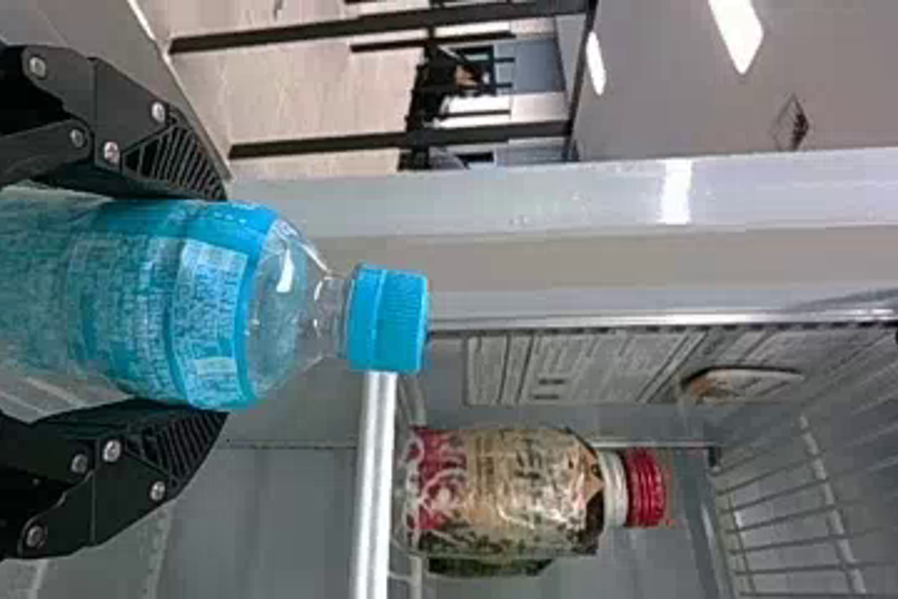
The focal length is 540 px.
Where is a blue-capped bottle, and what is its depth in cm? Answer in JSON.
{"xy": [170, 300], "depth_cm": 14.0}
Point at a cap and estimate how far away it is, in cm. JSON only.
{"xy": [387, 318], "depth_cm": 16.1}
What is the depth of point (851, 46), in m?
2.306
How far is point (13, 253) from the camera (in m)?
0.153
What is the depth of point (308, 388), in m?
0.424
